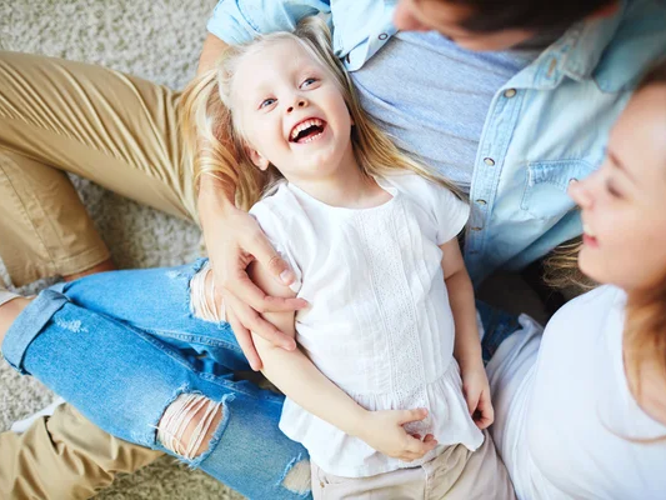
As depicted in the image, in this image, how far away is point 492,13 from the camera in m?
0.50

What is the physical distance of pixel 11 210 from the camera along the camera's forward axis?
1051 millimetres

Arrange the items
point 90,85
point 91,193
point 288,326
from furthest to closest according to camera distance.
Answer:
point 91,193 > point 90,85 > point 288,326

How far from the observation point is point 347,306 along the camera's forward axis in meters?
0.76

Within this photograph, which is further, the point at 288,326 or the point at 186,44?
the point at 186,44

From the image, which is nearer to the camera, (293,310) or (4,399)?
(293,310)

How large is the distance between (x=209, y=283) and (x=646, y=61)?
2.22 ft

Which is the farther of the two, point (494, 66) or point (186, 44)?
point (186, 44)

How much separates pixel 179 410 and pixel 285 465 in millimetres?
179

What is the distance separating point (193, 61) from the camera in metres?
1.29

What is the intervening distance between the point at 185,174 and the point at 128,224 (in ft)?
0.86

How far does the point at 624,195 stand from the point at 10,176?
0.98 meters

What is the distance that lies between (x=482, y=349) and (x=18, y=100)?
0.90 metres

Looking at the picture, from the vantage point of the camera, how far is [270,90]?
2.55ft

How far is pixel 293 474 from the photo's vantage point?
0.88 m

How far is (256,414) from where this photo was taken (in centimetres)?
91

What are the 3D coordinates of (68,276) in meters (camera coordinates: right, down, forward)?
(-0.51, 0.05, 1.14)

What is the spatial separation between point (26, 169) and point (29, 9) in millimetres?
451

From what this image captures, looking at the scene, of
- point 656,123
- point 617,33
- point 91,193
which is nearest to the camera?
point 656,123

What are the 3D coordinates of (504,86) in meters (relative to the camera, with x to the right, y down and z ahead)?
(0.20, -0.19, 0.70)

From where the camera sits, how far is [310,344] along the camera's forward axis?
31.1 inches

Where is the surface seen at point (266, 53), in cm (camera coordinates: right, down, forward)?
(-9, -27, 81)

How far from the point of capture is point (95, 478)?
0.96 m
